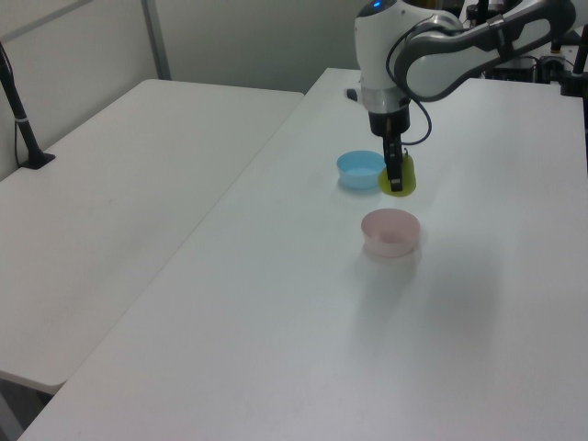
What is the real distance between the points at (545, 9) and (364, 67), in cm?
29.7
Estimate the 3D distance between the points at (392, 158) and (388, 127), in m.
0.057
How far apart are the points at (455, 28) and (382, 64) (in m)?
0.126
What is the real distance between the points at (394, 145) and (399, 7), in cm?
24.8
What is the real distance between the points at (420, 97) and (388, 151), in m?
0.184
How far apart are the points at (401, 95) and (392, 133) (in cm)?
7.8
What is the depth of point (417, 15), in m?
0.906
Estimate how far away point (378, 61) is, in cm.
93.8
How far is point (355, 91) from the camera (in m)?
1.034
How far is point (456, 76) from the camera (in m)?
0.842
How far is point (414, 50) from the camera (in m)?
0.841
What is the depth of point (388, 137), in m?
1.036
